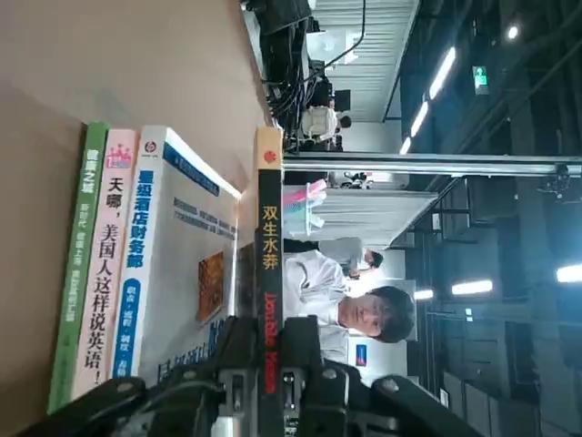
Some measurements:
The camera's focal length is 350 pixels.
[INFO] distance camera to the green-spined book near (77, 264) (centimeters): 17
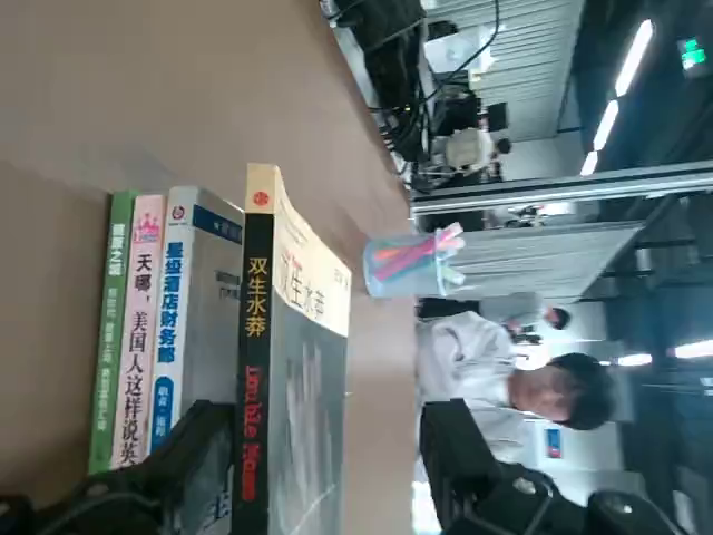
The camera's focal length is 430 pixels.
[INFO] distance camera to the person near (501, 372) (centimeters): 125
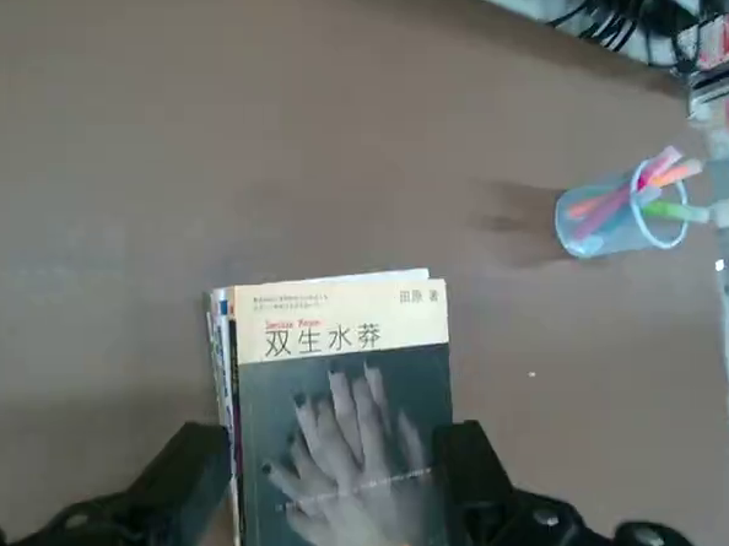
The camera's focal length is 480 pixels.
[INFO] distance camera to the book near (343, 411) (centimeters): 34
